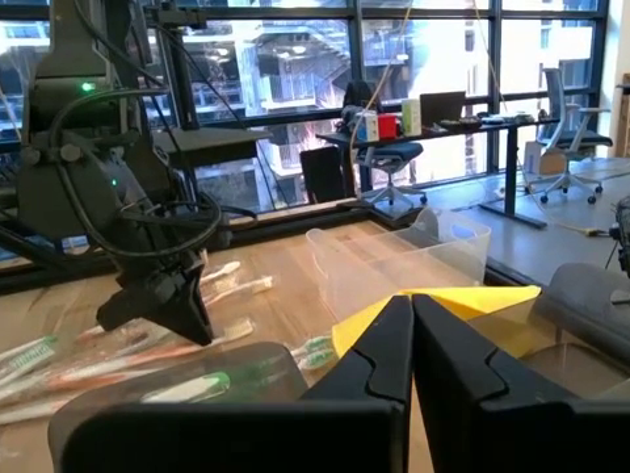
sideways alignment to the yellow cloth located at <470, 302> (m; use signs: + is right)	0.084
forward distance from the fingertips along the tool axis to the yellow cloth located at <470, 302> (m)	0.277
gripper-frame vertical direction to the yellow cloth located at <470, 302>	down
